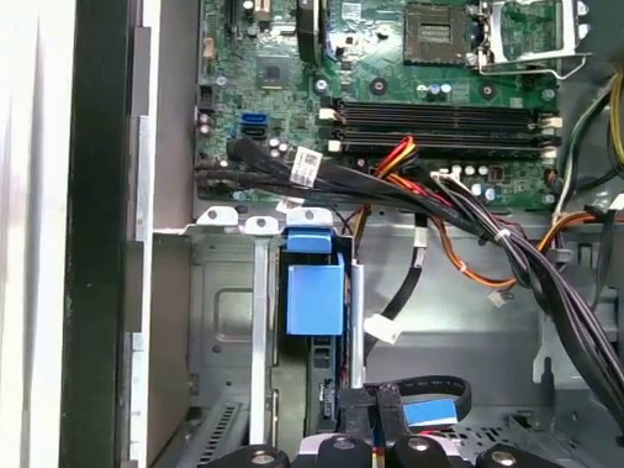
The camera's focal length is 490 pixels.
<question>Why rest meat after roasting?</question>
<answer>to keep its juices in</answer>
<question>How far is the green motherboard at pixel (440,40) from point (229,61)? I need it in cm.</question>
<answer>approximately 14.3 cm</answer>
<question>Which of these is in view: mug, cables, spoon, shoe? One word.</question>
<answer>cables</answer>
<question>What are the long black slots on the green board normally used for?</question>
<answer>holding memory modules</answer>
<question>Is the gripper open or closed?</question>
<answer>The gripper looks closed.</answer>
<question>does the camera sit more than 27 cm from point (48,424)
Return a boolean.</question>
<answer>true</answer>
